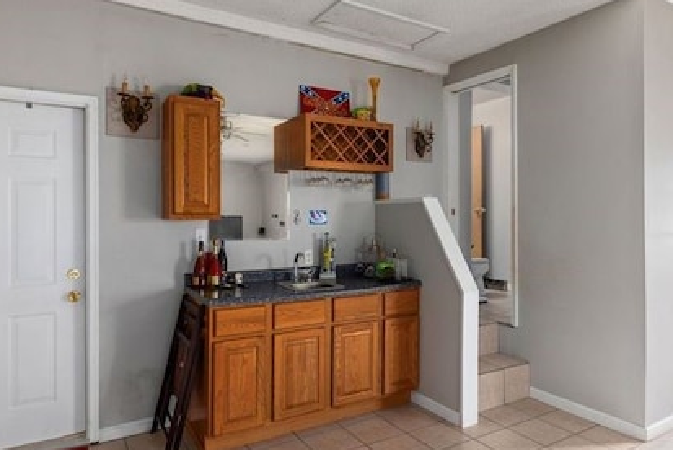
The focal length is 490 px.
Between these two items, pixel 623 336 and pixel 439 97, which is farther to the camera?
pixel 439 97

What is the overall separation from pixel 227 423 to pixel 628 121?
3.09m

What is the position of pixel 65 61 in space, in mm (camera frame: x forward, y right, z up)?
(3051, -1610, 987)

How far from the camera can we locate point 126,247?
10.6 ft

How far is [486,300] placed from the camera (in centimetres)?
493

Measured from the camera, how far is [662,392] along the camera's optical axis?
305 cm

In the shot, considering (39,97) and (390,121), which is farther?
(390,121)

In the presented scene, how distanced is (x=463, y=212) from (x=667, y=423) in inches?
92.8

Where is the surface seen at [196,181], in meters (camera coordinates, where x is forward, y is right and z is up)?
(3.18, -0.87, 0.28)

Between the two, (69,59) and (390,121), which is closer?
(69,59)

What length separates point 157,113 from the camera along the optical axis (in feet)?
10.8

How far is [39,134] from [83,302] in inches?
40.9

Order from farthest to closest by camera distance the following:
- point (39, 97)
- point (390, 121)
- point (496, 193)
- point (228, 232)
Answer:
point (496, 193) → point (390, 121) → point (228, 232) → point (39, 97)

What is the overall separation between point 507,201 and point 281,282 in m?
3.75

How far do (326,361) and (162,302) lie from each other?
1142 millimetres

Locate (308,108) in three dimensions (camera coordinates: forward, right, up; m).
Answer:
(3.83, -0.21, 0.91)

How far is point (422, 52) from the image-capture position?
417 centimetres

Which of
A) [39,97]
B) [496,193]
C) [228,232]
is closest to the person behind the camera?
[39,97]

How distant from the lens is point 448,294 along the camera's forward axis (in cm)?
333

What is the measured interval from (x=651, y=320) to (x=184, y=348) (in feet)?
9.42

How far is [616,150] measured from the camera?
3086mm

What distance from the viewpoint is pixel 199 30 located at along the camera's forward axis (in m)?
3.42

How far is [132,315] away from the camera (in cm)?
327
